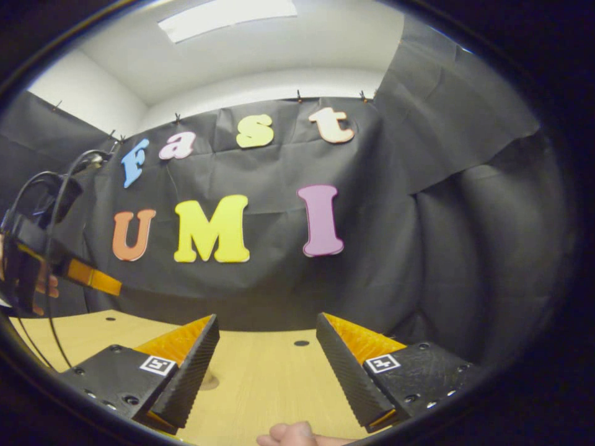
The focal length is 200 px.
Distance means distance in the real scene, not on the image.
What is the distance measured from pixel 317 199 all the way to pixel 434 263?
0.54 m

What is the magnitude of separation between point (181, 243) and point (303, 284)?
0.52m

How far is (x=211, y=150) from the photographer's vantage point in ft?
2.89

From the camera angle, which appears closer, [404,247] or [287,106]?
[404,247]

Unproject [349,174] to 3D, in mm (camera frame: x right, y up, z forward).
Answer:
(215, 220, 761)

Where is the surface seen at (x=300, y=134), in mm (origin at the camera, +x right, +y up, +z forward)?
(30, 481, 871)

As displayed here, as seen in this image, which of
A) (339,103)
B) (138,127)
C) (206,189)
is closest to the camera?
(206,189)

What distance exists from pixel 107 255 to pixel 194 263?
2.052ft

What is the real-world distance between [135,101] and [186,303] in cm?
234.3

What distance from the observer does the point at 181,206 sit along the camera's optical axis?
772 mm

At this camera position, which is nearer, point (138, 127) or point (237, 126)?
point (237, 126)

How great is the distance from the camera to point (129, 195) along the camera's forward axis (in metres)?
0.81

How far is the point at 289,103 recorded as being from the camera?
93.5 cm

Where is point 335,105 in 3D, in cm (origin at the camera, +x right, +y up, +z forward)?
(24.1, 74.2, 91.7)

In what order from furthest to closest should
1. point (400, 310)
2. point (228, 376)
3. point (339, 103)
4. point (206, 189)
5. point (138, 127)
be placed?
point (138, 127), point (339, 103), point (206, 189), point (400, 310), point (228, 376)

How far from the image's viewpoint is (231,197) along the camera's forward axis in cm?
77.3

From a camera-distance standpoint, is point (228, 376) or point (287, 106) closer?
point (228, 376)

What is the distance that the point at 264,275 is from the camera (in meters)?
0.67

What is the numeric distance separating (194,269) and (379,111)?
4.102 feet

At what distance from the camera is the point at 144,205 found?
78.9 cm

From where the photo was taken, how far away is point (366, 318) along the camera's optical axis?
0.64 metres

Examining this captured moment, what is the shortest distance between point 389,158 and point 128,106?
7.748 feet

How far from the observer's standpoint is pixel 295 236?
69.7 cm
